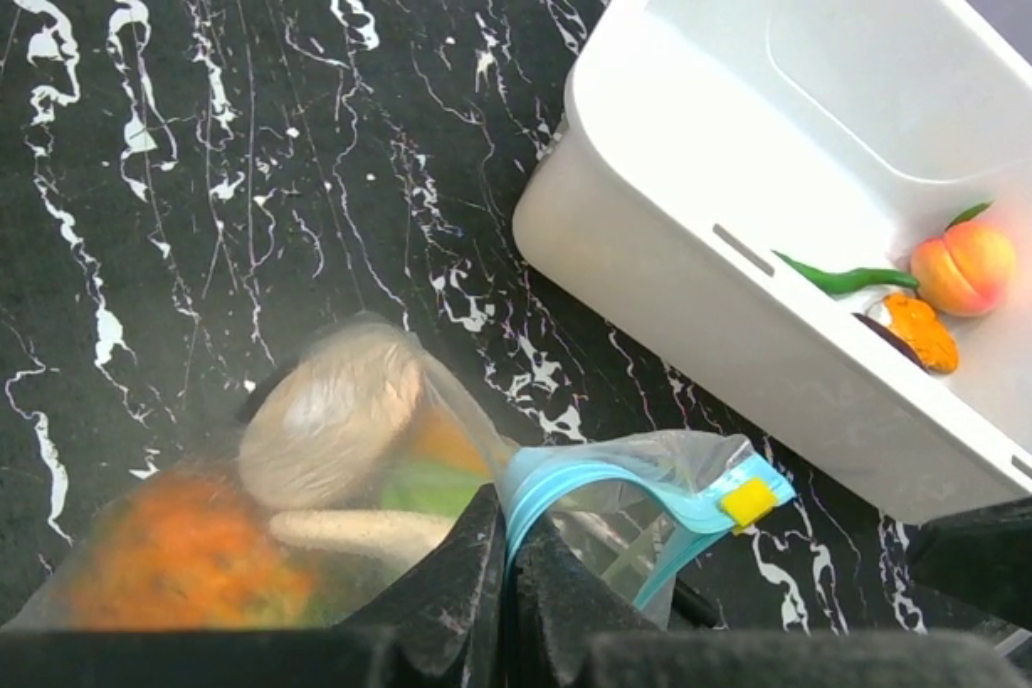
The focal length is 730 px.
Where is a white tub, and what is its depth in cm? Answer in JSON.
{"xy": [797, 127], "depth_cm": 58.1}
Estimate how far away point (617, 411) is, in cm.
45.5
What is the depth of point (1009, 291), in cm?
57.8
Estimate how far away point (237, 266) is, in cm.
37.6
